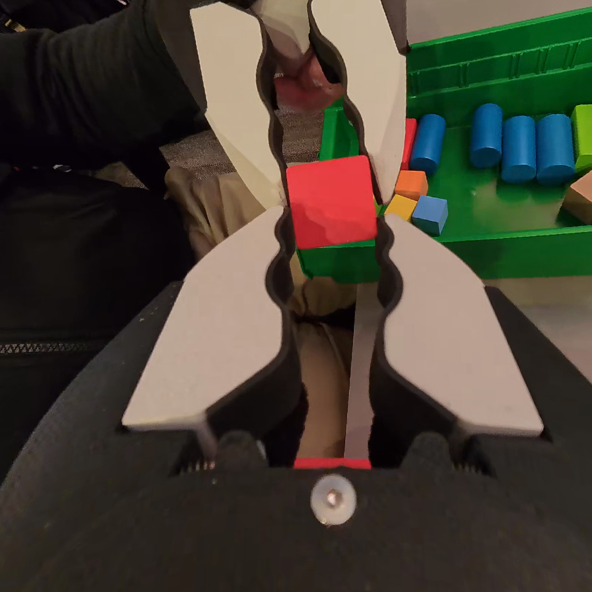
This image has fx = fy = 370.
- depth at the point at <348, 387>: 364 mm
- estimated depth of the point at <184, 388>: 73 mm
- the point at <17, 4> distance from the point at <348, 387>: 1431 mm
- the point at <76, 343> / the point at <482, 11> distance: 606 mm
